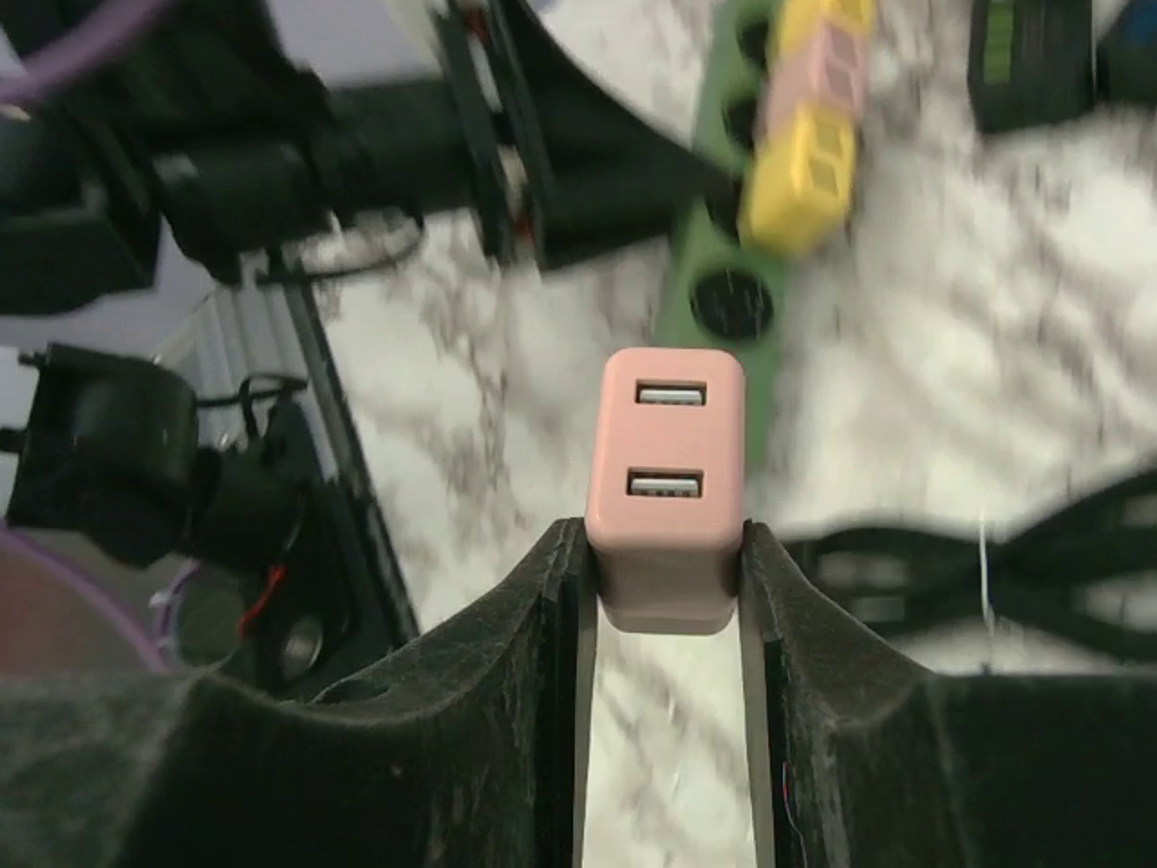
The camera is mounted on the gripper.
[request] Before I go further, how long is the pink plug located at <667, 460>, in mm? Answer in JSON.
[reply] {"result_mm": 53}
[request] Of the pink plug located at <667, 460> and the yellow plug located at <796, 207>, which lies nearer to the camera? Answer in JSON.
[reply] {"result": "pink plug"}
[request] the pink plug located at <667, 460> how wide
(Unit: mm) Answer in JSON.
[reply] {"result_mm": 25}
[request] Please compute the straight-line distance between the green power strip located at <727, 279> and the yellow plug located at <796, 207>. (Unit: mm) Answer in JSON.
[reply] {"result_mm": 43}
